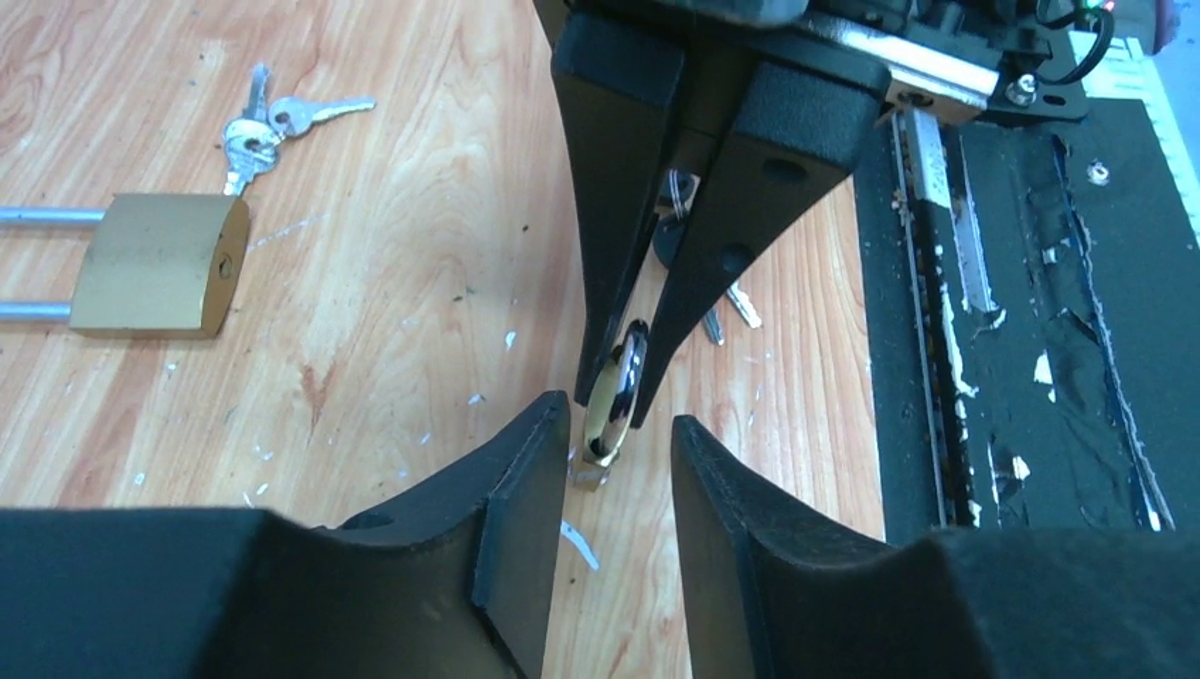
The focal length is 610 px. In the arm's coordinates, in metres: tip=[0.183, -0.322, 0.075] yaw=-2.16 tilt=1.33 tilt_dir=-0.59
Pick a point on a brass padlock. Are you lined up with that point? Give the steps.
Brass padlock: at (160, 269)
Spot straight below the gripper: (603, 485)
Offset right in the picture ≈ -0.157 m
Offset up in the picture ≈ 0.064 m
Picture right, in the arm's axes = (cos(yaw), sin(yaw)) = (cos(-2.16), sin(-2.16)) = (-0.556, -0.831)
Picture up, in the arm's axes = (-sin(yaw), cos(yaw)) = (0.831, -0.556)
Move = offset right × picture right + offset up × picture up = -0.157 × (-0.556, -0.831) + 0.064 × (0.831, -0.556) = (0.140, 0.095) m
Target = tip + move = (0.183, -0.322) + (0.140, 0.095) = (0.323, -0.227) m
Length of the move = √(0.140² + 0.095²) = 0.169 m
Lined up (within 0.02 m)? 0.169 ≥ 0.02, so no
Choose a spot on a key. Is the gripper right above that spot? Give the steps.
Key: at (293, 113)
Spot straight below the gripper: (603, 485)
Offset right in the picture ≈ -0.137 m
Offset up in the picture ≈ 0.151 m
Picture right, in the arm's axes = (cos(yaw), sin(yaw)) = (cos(-2.16), sin(-2.16)) = (-0.556, -0.831)
Picture up, in the arm's axes = (-sin(yaw), cos(yaw)) = (0.831, -0.556)
Move = offset right × picture right + offset up × picture up = -0.137 × (-0.556, -0.831) + 0.151 × (0.831, -0.556) = (0.202, 0.030) m
Target = tip + move = (0.183, -0.322) + (0.202, 0.030) = (0.385, -0.292) m
Length of the move = √(0.202² + 0.030²) = 0.204 m
Lined up (within 0.02 m)? 0.204 ≥ 0.02, so no
